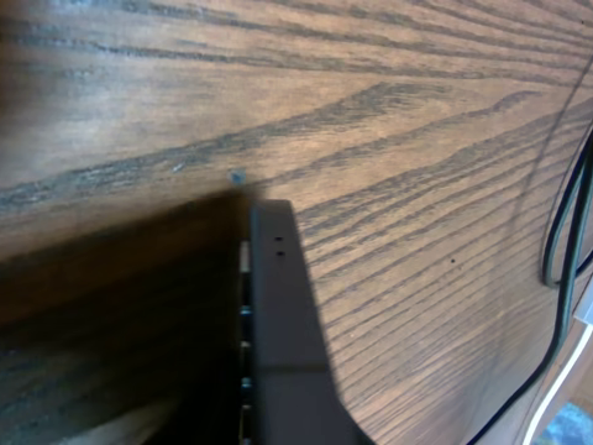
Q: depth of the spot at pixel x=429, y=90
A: Close to 11.0 cm.
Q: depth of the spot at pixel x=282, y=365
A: Close to 5.1 cm.
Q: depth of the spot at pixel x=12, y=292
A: Close to 5.9 cm.
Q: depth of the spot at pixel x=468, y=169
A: Close to 14.2 cm.
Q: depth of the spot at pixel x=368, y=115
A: Close to 9.8 cm.
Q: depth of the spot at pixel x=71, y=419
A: Close to 7.5 cm.
